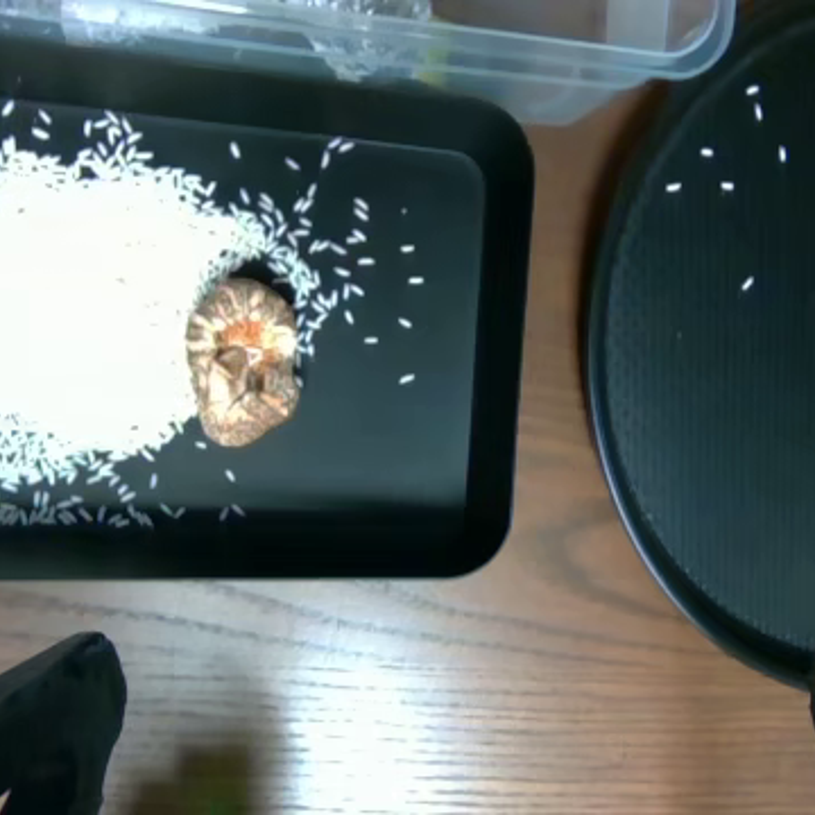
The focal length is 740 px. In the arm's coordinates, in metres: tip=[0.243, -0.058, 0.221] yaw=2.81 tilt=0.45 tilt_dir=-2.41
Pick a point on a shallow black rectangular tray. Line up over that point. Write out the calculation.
Shallow black rectangular tray: pixel (376, 485)
Where the gripper would land: (345, 449)
Offset right in the picture: about 0.014 m
Offset up in the picture: about -0.016 m
Picture right, in the arm's axes = (cos(yaw), sin(yaw)) = (cos(2.81), sin(2.81)) = (-0.946, 0.326)
Picture up, in the arm's axes = (-sin(yaw), cos(yaw)) = (-0.326, -0.946)
Move = offset right * picture right + offset up * picture up = 0.014 * (-0.946, 0.326) + (-0.016) * (-0.326, -0.946) = (-0.008, 0.020) m
Goal = tip + move = (0.243, -0.058) + (-0.008, 0.020) = (0.235, -0.038) m
Length of the move = sqrt((-0.008)^2 + 0.020^2) = 0.022 m
Already lined up (within 0.02 m)? 0.022 >= 0.02, so no
